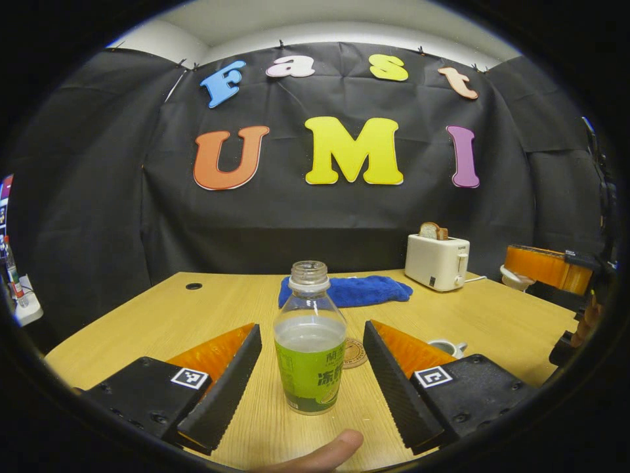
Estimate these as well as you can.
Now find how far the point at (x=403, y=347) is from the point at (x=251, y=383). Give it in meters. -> 0.210 m
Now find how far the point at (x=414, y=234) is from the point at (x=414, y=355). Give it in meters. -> 0.640 m
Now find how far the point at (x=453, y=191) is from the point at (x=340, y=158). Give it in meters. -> 0.438 m
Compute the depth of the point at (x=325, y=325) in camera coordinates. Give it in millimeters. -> 139 mm
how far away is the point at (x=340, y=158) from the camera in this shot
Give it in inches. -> 24.1 in
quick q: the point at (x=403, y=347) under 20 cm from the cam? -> yep
